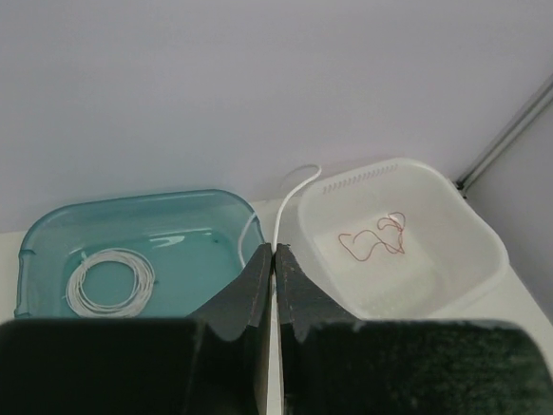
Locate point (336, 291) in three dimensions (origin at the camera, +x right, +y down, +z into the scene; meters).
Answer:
(0.088, 0.122, 0.544)

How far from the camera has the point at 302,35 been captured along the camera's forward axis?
19.54 inches

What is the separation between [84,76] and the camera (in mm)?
451

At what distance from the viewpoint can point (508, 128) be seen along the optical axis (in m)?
0.847

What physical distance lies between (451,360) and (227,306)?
6.1 centimetres

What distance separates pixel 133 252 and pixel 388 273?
0.488 metres

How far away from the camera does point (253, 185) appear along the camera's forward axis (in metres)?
0.734

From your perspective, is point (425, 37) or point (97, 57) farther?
point (425, 37)

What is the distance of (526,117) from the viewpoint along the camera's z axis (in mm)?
812

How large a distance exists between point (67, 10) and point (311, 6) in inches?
10.91

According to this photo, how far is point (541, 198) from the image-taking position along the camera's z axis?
81.8cm

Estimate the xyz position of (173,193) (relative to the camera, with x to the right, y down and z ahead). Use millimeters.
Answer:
(-184, -25, 666)

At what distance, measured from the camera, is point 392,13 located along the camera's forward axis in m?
0.510

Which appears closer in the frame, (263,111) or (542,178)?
(263,111)

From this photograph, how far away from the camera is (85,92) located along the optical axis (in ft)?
1.535

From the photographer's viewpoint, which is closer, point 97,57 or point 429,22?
point 97,57

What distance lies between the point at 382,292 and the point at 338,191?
0.710ft
